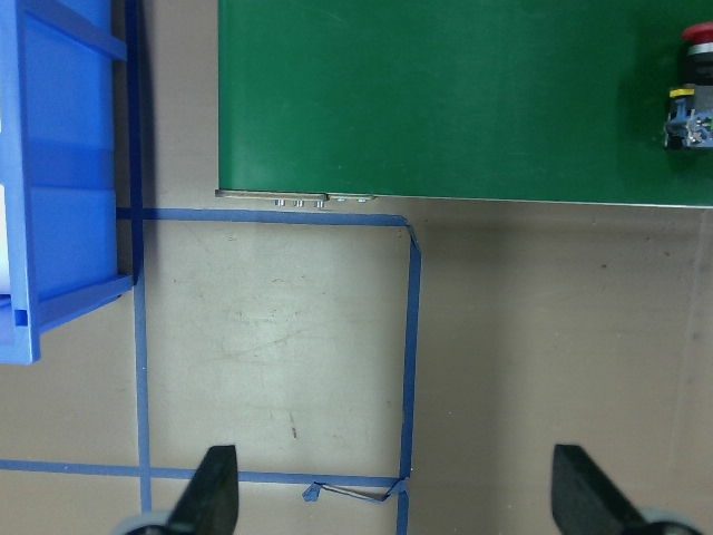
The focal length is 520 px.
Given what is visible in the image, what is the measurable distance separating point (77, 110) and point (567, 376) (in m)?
0.45

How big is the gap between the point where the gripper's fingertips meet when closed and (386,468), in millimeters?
337

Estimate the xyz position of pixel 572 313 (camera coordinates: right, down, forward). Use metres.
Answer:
(0.184, 0.038, 0.447)

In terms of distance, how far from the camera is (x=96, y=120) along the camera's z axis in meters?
0.40

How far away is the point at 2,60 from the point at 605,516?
0.36m

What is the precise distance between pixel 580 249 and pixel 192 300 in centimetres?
33.8

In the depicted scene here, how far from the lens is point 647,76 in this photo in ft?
1.15

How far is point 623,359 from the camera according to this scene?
0.45 m

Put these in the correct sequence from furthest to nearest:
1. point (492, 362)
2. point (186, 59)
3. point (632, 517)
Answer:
point (492, 362)
point (186, 59)
point (632, 517)

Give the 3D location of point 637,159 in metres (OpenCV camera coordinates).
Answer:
(0.193, -0.076, 0.357)

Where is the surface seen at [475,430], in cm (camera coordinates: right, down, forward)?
(10.4, 14.5, 46.5)

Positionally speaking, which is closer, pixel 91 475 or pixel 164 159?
pixel 164 159

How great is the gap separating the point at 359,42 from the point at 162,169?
200 mm

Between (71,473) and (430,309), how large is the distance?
36.7cm

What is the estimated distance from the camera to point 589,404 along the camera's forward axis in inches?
18.08

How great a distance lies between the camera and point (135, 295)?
1.489 feet

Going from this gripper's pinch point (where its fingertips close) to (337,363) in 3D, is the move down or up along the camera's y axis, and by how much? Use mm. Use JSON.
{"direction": "down", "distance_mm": 26}

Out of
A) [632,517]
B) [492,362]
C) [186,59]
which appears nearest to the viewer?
[632,517]

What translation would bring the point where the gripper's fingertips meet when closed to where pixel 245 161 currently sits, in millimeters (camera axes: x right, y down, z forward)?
(-92, -134, 202)

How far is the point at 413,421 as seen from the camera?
0.47 metres

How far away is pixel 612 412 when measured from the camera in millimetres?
460

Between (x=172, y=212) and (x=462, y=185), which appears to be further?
(x=172, y=212)

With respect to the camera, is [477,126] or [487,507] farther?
[487,507]

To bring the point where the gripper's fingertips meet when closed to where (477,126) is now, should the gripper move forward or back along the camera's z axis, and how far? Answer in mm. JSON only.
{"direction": "forward", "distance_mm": 196}

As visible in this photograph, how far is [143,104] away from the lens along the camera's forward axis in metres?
0.43

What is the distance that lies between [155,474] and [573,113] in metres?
0.47

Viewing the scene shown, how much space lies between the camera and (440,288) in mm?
447
